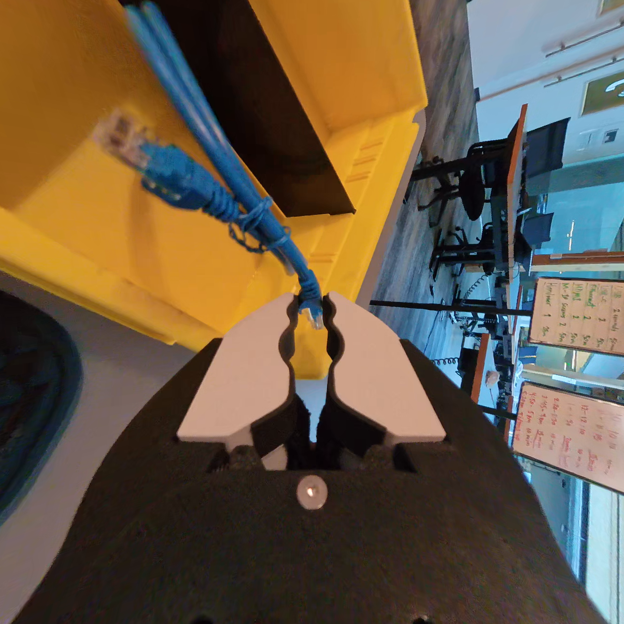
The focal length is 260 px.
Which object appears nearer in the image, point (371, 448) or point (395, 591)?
point (395, 591)

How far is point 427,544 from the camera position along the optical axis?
1.72 inches

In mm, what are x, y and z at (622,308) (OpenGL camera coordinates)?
(1010, 10, -851)

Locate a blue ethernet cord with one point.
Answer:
(236, 189)

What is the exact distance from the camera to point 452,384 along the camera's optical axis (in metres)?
0.078

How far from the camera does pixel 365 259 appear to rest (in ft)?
0.616

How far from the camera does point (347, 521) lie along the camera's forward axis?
4.6 cm

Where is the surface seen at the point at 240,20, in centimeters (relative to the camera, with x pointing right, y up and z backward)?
(-3.6, 14.4, -12.9)

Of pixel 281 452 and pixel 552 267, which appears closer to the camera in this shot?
pixel 281 452

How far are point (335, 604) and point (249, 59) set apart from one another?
212 mm

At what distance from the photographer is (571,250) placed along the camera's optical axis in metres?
4.350

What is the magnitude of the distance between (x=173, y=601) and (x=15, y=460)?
0.484ft

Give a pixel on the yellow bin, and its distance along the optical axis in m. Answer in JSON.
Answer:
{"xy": [101, 236], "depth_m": 0.151}

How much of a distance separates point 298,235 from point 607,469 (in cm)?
114.6

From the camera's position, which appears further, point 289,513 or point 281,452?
point 281,452

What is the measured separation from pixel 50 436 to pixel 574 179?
5946 millimetres

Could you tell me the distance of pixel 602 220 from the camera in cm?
401.9

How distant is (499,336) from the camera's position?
13.188 ft

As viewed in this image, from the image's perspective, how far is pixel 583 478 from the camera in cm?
78.5
